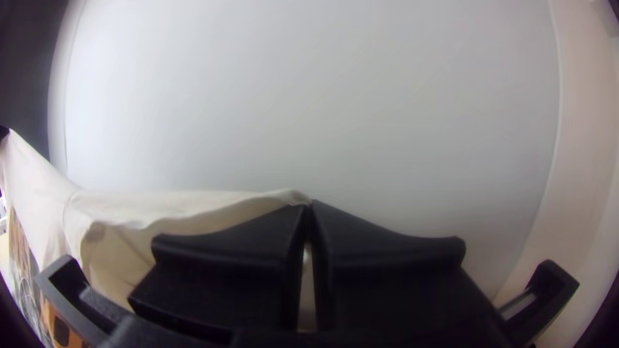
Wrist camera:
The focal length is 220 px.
Operator: Find the depth of point <385, 163>. A rough figure will do. Tell me briefly.
Robot: The depth is 293 mm.
Operator: What's the distance from my viewpoint to point <298, 150>? A rough figure will do. Tell me briefly.
Robot: Roughly 310 mm from the viewpoint.
Operator: What's the length of the vector from point <167, 57> to point <383, 149>? A rough figure will do. Tell me briefly.
Robot: approx 407 mm
Operator: Depth reading at point <383, 149>? A rough figure will do. Tell me briefly.
Robot: It's 291 mm away.
Operator: Say the depth of point <167, 57>. A rough figure will do. Tell me briefly.
Robot: I'd say 328 mm.
Operator: What depth does the camera see point <378, 197> at? A rough figure will do. Tell me briefly.
Robot: That's 301 mm.
